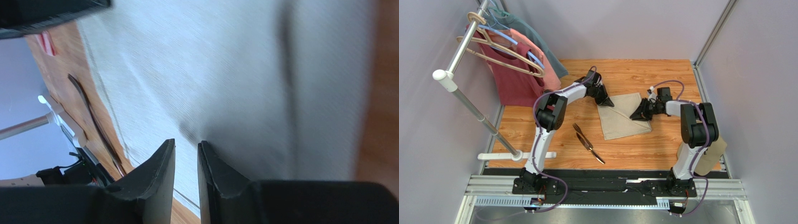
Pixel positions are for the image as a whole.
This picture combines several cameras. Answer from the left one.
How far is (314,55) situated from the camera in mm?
86

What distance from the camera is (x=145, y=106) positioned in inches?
8.22

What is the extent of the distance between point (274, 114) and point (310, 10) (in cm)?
4.6

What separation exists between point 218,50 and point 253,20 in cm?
2.5

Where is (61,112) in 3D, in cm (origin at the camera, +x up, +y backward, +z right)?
(0.1, -59.2, -36.7)

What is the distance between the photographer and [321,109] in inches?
3.61

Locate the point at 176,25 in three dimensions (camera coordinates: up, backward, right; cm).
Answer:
(5.0, -13.3, -1.3)

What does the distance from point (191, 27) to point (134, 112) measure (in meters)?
0.134

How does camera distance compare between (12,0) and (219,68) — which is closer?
(219,68)

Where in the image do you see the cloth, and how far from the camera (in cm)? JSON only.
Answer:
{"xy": [218, 70], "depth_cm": 12.4}

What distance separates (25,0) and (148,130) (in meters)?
0.141

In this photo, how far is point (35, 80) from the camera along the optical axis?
2.288 ft

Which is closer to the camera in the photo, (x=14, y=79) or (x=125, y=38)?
(x=125, y=38)

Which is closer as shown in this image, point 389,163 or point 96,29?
point 389,163

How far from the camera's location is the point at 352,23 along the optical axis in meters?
0.074

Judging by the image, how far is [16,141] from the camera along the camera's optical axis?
748mm

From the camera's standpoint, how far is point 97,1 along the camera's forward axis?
0.163m

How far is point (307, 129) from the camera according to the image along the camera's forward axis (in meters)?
0.100
